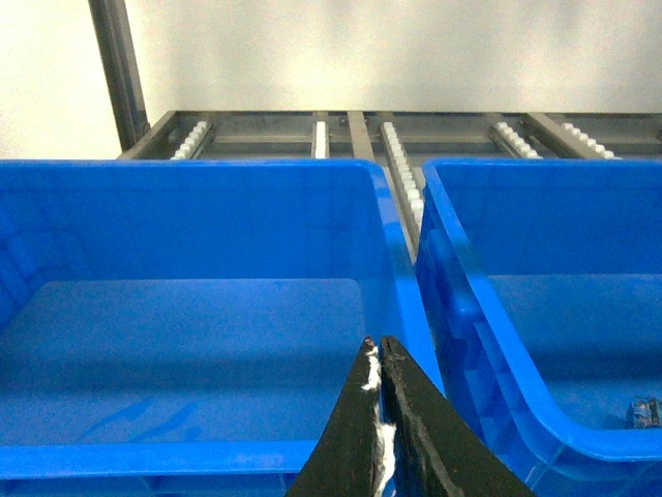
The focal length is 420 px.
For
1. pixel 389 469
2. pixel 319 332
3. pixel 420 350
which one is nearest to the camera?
pixel 389 469

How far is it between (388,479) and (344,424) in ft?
0.04

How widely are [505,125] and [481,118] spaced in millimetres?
60

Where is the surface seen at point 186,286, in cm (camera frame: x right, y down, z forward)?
(-18.1, 3.0, 50.1)

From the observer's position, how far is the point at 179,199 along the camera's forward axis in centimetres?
44.2

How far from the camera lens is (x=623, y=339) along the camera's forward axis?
0.46 m

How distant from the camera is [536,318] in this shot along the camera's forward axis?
47.6 centimetres

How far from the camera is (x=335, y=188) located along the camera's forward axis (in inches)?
17.20

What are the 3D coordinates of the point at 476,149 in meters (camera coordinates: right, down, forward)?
(0.341, -0.275, 1.026)

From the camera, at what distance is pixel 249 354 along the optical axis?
0.43 meters

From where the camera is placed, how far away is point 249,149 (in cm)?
100.5

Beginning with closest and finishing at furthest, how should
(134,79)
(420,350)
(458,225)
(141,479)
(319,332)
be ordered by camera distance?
(141,479)
(420,350)
(458,225)
(319,332)
(134,79)

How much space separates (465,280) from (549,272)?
0.987 ft

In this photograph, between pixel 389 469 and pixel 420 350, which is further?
pixel 420 350

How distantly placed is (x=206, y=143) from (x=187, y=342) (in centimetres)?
64.1

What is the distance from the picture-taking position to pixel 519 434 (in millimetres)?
228

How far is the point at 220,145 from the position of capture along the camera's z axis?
99.3 cm

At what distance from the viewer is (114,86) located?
31.51 inches

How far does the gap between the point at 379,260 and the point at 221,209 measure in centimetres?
18.9

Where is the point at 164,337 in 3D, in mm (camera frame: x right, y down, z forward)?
(-185, 82, 448)

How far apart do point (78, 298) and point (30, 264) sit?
0.215 ft

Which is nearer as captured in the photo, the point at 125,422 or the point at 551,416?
the point at 551,416

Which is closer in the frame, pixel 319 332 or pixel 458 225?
pixel 458 225
